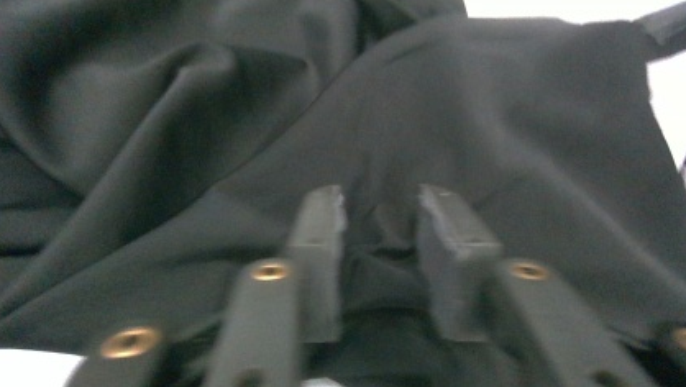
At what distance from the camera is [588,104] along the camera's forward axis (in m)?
0.178

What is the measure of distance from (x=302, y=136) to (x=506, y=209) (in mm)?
92

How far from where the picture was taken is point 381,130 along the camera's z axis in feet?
0.506

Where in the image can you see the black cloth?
[383,227]

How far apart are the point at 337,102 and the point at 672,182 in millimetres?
166

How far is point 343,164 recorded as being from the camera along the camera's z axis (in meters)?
0.146

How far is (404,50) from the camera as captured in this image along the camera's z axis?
0.541ft

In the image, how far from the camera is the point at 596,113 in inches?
7.00

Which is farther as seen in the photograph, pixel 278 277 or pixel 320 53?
pixel 320 53

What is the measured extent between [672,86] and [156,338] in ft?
0.952

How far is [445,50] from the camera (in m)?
0.167

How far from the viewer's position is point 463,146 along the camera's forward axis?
15.5cm

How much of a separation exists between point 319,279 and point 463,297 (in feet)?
0.101

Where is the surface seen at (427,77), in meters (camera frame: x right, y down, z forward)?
(0.039, -0.053, 0.163)

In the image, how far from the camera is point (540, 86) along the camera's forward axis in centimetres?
17.4

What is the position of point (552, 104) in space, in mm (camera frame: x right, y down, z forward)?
(103, -44, 174)

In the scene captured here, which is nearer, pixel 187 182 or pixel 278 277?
pixel 278 277
